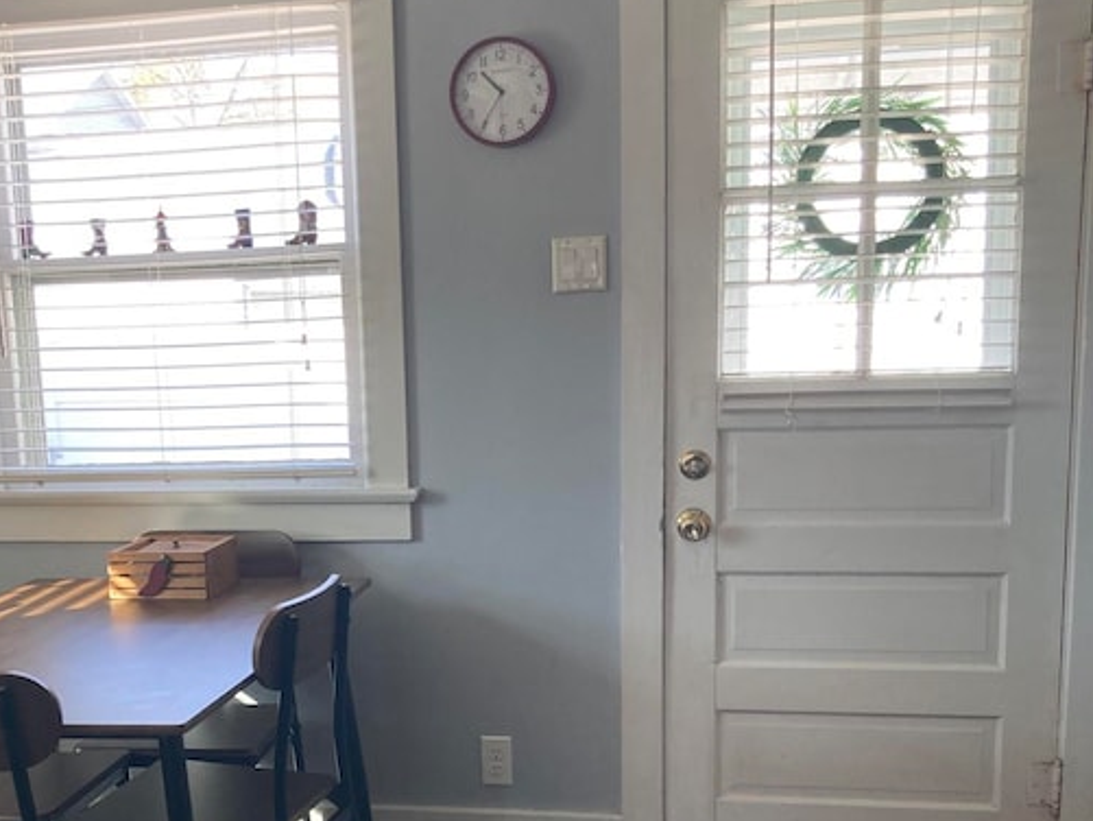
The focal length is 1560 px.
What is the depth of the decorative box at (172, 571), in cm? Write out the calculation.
Opposite edges: (106, 566), (238, 566)
Actual size: about 28.9 cm
Size in the image = 238 - 106 = 132 px
Distance = focal length * actual size / size in the image = 1560 * 28.9 / 132 = 341.5 cm
